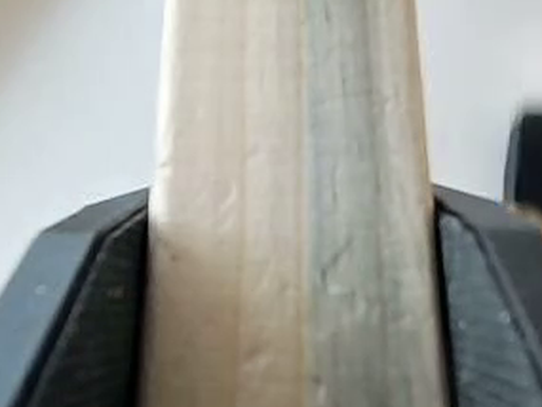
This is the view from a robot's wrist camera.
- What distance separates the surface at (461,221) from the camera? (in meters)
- About 0.073 meters.
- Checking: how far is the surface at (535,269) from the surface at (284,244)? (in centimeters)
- Just about 3.2 centimeters.
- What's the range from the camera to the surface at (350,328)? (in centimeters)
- It's roughly 7.7 centimeters from the lens.
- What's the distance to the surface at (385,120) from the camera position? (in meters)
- I'd say 0.083 meters.
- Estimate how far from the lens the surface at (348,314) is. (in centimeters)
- I'd say 7.7 centimeters.
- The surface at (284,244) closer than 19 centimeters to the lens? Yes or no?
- yes
